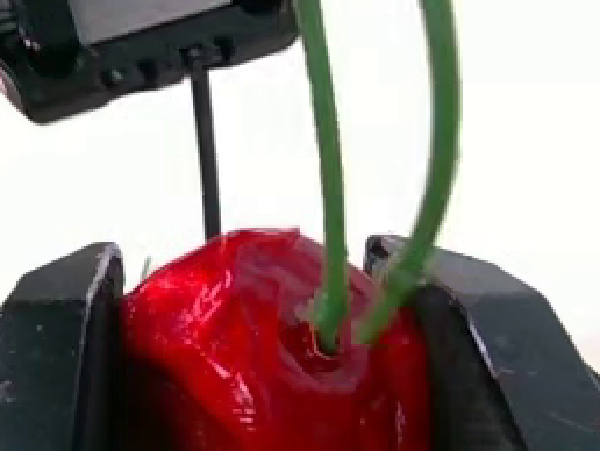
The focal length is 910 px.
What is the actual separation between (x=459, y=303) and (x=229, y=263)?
20mm

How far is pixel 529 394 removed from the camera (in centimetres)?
6.8

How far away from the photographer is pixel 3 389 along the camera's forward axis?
0.212 ft

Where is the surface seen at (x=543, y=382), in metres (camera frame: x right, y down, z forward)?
(0.017, 0.011, 0.069)

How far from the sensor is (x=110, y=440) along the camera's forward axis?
7.5 centimetres

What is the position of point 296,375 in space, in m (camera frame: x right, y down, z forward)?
(0.000, 0.012, 0.074)

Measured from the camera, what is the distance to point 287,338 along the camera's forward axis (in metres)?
0.076

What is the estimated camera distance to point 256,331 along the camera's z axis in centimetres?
7.5

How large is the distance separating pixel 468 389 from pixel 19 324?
35 mm

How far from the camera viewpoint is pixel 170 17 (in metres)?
0.108

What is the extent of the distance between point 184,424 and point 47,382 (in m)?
0.014

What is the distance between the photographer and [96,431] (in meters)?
0.067

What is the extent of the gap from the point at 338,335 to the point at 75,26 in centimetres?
5.1

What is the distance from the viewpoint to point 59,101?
4.24 inches

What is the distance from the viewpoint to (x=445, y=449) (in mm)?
77

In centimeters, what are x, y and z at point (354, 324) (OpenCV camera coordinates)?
(0.4, 0.8, 7.9)
